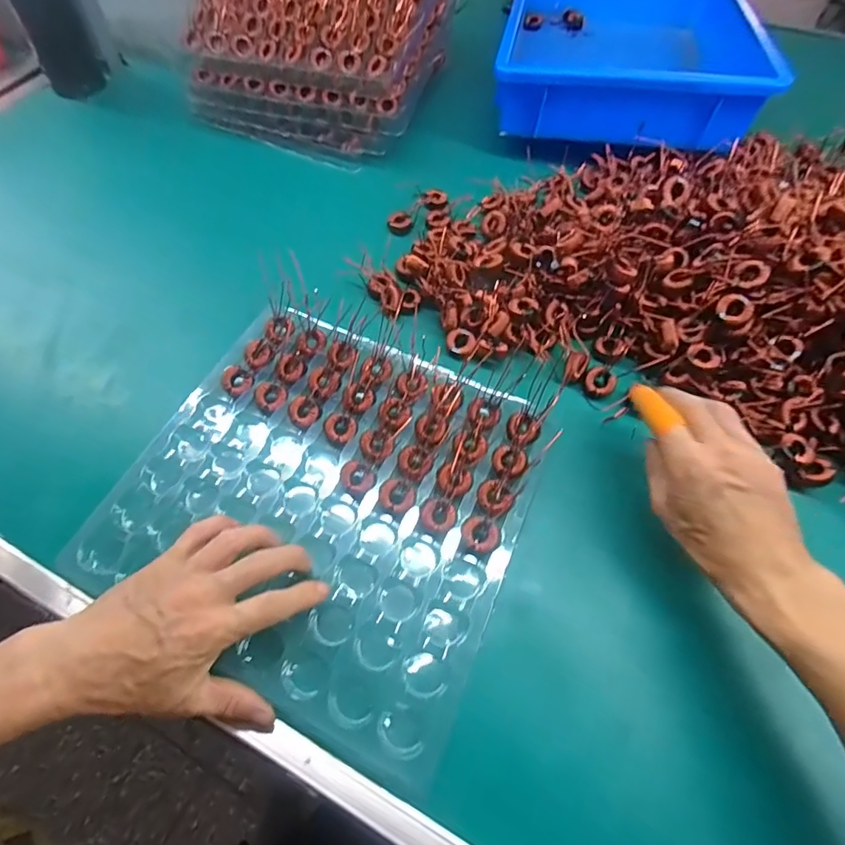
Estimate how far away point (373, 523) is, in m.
0.367
